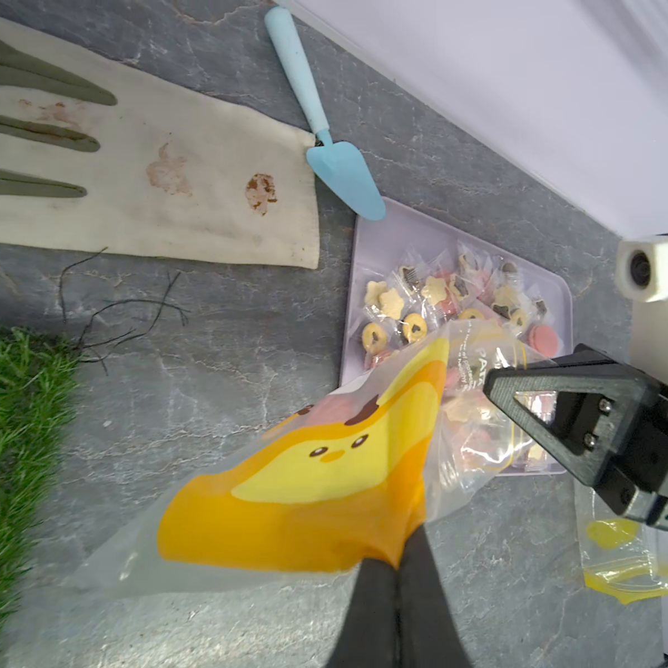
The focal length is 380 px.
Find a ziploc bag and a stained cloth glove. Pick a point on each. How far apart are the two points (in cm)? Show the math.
Ziploc bag: at (634, 566), depth ~ 51.0 cm
Stained cloth glove: at (85, 156), depth ~ 26.4 cm
Gap in the image plane ~ 68.7 cm
Depth gap = 51.0 - 26.4 = 24.6 cm
Distance = sqrt(gap in the image plane**2 + depth gap**2) = sqrt(68.7**2 + 24.6**2) = 73.0 cm
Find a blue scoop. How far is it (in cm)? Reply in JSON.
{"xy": [337, 161], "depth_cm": 38.3}
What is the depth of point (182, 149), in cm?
30.0
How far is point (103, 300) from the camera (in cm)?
26.8
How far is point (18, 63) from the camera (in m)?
0.25
